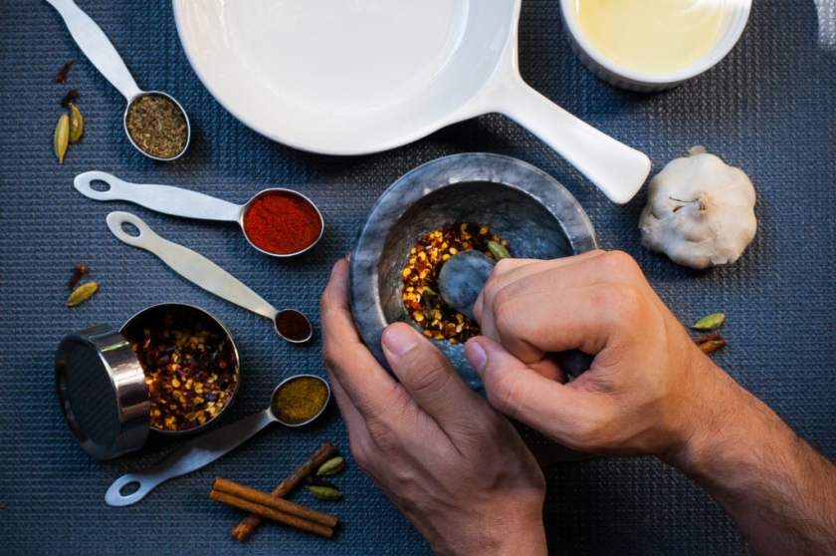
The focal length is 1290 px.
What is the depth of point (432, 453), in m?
0.574
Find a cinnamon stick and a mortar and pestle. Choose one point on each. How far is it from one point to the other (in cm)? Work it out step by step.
Cinnamon stick: pixel (272, 502), depth: about 64.4 cm
Mortar and pestle: pixel (468, 271), depth: about 59.4 cm
Difference across the image: about 14.9 cm
Depth difference = 64.4 - 59.4 = 5.0 cm
Distance = sqrt(difference across the image^2 + depth difference^2) = sqrt(14.9^2 + 5.0^2) = 15.7 cm
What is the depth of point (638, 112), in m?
0.658
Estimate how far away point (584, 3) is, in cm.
63.7
